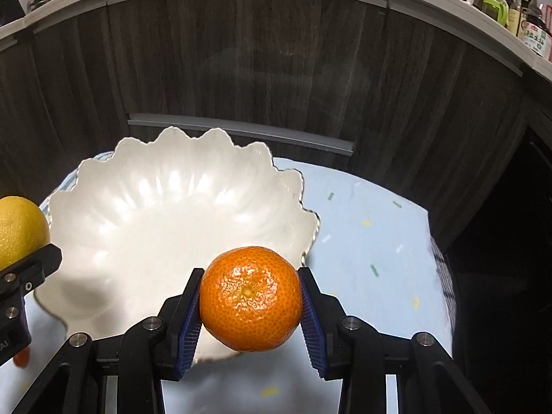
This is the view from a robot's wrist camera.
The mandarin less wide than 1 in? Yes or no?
No.
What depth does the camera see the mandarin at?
~3.5 in.
